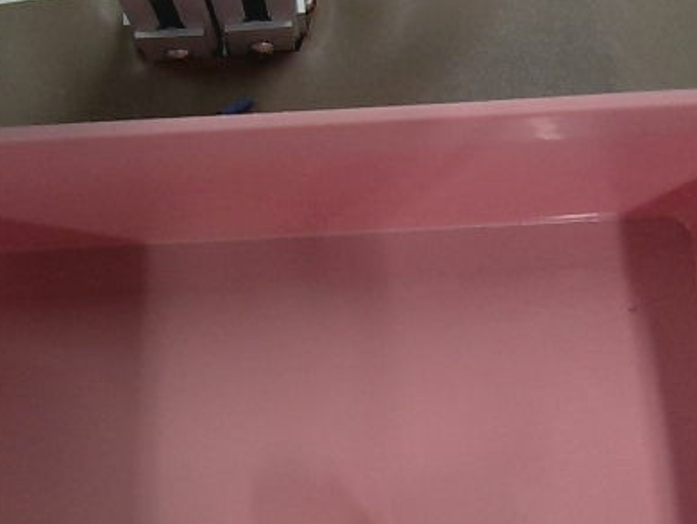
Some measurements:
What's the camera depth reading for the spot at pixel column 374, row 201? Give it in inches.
11.1

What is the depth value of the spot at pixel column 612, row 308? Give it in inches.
12.2

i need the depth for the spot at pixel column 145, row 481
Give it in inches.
11.7

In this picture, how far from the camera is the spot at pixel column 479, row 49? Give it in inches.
13.0

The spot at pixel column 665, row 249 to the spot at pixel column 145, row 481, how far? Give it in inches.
8.3

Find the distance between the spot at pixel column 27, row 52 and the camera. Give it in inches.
12.9

